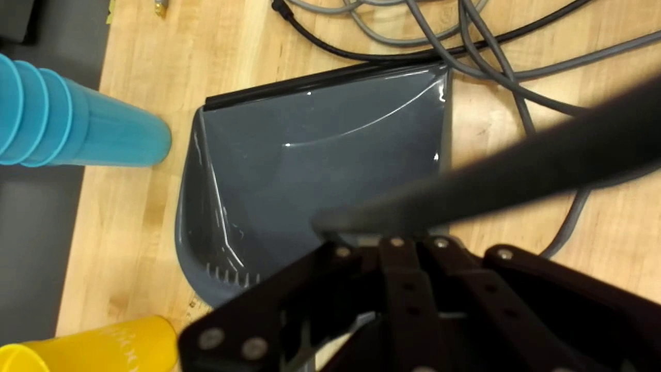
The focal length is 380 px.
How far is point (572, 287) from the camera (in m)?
0.10
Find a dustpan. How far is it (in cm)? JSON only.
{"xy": [310, 150], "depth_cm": 33.1}
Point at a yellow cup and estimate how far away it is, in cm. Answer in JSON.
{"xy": [109, 346], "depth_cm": 30.9}
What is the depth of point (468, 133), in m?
0.29
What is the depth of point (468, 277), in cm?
10.0
